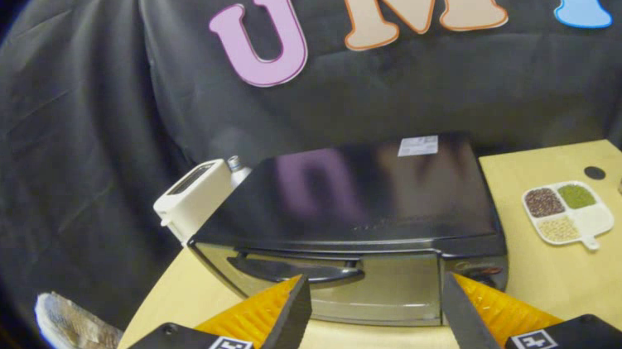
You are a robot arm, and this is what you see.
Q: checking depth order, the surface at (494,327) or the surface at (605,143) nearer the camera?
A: the surface at (494,327)
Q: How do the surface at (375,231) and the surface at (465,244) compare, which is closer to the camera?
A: the surface at (465,244)
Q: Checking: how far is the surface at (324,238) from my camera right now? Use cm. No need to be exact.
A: around 23 centimetres
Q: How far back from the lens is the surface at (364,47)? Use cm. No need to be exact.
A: around 55 centimetres
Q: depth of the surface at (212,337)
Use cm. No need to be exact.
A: around 8 centimetres
